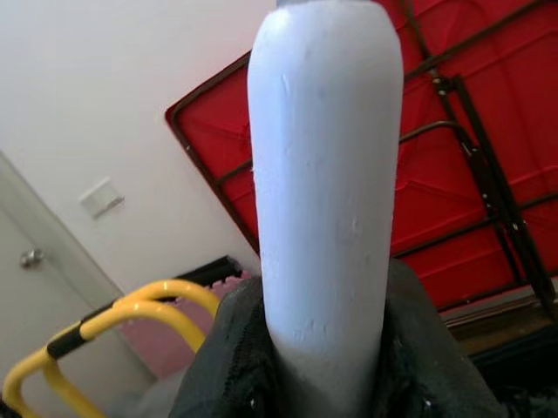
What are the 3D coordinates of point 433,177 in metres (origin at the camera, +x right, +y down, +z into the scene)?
(0.352, -0.066, 0.806)

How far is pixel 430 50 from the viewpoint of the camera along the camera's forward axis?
70.6 cm

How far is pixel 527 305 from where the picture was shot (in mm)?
859

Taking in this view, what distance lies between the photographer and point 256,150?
0.06 meters

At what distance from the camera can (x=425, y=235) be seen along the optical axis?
861 mm

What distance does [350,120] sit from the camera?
0.190 feet

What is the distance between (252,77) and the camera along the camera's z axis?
6.3cm

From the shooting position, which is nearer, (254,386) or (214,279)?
(254,386)

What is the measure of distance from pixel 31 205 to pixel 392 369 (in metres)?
1.32

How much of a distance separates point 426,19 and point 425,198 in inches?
14.99

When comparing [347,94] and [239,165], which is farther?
[239,165]

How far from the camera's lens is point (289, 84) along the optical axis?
0.190ft

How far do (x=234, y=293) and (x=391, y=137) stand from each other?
4.6 centimetres

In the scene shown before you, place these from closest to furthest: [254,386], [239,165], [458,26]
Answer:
[254,386], [458,26], [239,165]

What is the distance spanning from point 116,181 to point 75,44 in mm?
373

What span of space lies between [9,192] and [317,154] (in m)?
1.32

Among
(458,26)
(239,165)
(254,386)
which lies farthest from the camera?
(239,165)

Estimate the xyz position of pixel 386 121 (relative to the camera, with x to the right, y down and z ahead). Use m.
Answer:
(0.018, -0.015, 0.061)

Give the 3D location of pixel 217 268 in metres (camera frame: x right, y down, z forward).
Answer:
(-0.187, 0.188, 1.058)

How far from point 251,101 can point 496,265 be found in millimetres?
973

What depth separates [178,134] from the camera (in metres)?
0.86

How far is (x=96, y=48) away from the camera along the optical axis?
89.1 cm

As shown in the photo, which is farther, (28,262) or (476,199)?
(28,262)
